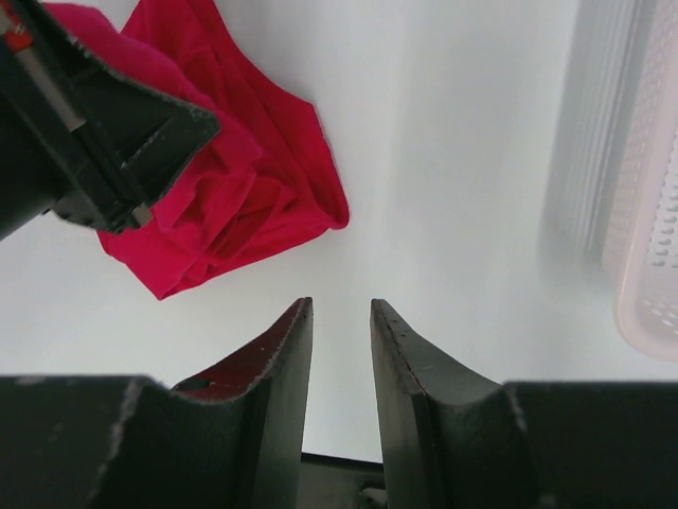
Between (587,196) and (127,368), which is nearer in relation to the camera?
(587,196)

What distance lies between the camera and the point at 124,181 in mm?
184

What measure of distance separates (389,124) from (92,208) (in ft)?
0.849

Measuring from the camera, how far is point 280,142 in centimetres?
36.7

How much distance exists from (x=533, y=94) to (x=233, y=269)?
1.005ft

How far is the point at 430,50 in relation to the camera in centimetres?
34.7

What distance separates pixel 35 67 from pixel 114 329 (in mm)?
345

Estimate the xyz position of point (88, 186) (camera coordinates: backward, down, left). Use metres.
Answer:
(-0.165, -0.029, 0.103)

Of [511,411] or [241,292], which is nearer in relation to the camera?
[511,411]

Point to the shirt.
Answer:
(243, 200)

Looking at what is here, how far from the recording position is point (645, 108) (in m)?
0.299

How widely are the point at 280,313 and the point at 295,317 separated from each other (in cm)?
29.6

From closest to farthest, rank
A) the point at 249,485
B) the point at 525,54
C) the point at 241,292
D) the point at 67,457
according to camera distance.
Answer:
the point at 67,457
the point at 249,485
the point at 525,54
the point at 241,292

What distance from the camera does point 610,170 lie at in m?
0.348

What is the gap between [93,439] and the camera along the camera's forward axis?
3.1 centimetres

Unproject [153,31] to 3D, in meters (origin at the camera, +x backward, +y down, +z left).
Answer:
(-0.354, -0.195, 0.165)

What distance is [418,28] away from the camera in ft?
1.130

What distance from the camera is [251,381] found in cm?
7.5
